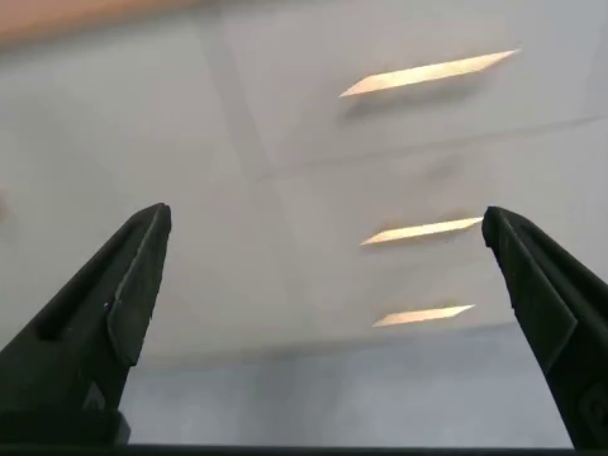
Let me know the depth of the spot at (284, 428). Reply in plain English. About 761 mm from the camera.
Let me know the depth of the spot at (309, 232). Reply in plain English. About 499 mm from the camera.
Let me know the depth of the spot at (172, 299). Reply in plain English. About 578 mm from the camera.
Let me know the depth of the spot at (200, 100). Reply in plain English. About 382 mm from the camera.
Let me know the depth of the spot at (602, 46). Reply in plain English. About 357 mm from the camera.
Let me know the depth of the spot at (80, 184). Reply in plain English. About 442 mm from the camera.
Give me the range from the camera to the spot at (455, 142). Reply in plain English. Close to 421 mm.
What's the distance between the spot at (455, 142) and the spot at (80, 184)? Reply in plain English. ~400 mm
